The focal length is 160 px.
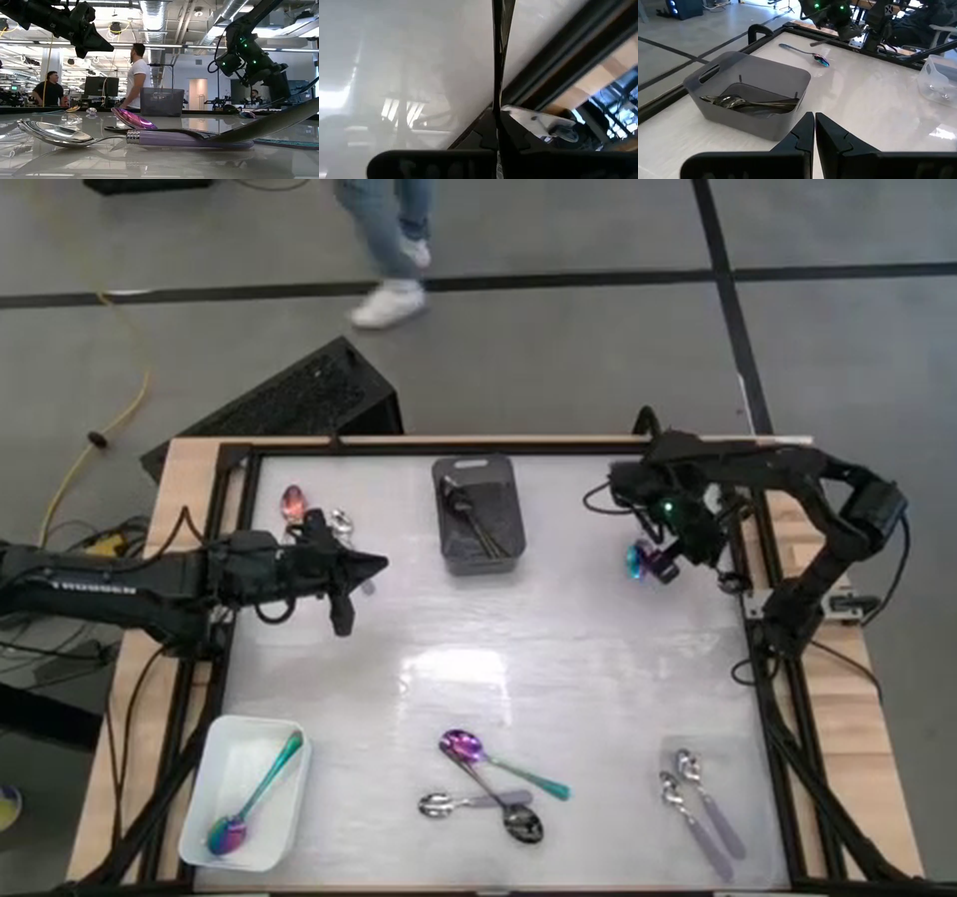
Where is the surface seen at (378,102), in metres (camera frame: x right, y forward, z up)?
(-0.094, 0.148, -0.010)

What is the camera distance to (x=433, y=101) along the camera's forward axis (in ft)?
0.56

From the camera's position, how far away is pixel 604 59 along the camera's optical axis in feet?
0.51

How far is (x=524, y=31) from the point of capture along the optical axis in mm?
136

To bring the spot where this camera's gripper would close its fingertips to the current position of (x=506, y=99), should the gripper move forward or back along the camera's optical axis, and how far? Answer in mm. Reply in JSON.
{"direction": "forward", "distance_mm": 66}

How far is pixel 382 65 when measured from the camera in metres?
0.12

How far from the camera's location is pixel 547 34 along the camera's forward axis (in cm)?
14.4

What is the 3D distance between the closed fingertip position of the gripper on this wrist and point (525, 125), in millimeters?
106

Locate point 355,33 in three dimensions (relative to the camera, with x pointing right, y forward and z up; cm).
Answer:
(-8.0, 10.3, 3.7)

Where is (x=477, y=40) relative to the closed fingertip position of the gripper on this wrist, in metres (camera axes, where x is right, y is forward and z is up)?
(-0.013, 0.022, 0.060)

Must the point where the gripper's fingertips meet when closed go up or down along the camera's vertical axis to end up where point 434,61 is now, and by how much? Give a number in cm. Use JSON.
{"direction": "up", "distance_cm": 4.3}

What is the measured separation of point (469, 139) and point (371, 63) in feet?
0.33

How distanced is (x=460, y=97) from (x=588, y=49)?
13.3 centimetres

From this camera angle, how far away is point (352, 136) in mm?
172

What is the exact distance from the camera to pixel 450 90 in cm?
16.4

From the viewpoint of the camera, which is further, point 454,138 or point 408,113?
point 454,138

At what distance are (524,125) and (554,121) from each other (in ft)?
0.17

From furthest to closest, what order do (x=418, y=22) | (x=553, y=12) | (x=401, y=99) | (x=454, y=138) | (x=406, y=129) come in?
(x=454, y=138) > (x=406, y=129) > (x=401, y=99) > (x=553, y=12) > (x=418, y=22)

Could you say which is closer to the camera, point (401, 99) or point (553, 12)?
point (553, 12)

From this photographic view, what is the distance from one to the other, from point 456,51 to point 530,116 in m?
0.11

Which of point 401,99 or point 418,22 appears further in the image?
point 401,99

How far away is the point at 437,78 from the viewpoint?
0.488 ft

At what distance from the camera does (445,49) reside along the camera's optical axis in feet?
0.42

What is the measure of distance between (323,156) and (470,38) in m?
0.21

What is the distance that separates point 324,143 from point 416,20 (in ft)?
0.55

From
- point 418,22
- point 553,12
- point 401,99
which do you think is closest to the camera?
point 418,22

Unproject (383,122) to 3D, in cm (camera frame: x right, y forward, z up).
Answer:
(-10.1, 17.0, -3.3)
